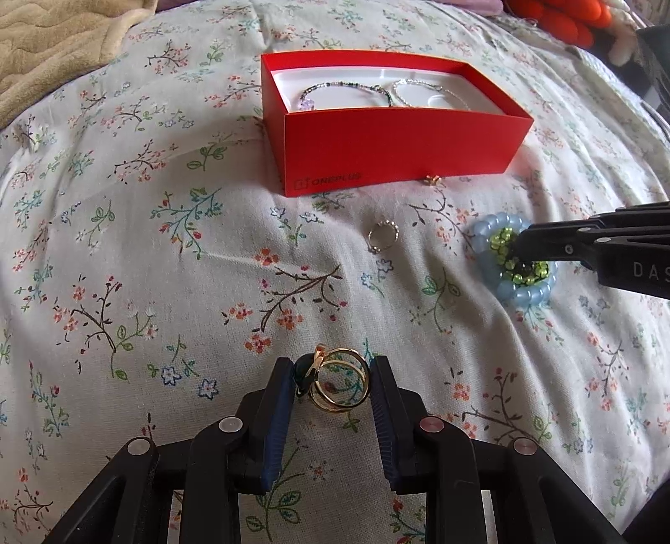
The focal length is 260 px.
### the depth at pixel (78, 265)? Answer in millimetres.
Somewhere near 144 mm.

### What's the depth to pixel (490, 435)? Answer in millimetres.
124 mm from the camera.

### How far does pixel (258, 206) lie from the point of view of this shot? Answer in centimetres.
The depth is 16.6 cm.

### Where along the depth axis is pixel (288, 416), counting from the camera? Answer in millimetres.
The depth is 97 mm.

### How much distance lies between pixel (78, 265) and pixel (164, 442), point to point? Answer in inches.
It comes to 4.9 in.

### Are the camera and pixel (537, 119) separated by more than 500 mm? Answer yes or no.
No

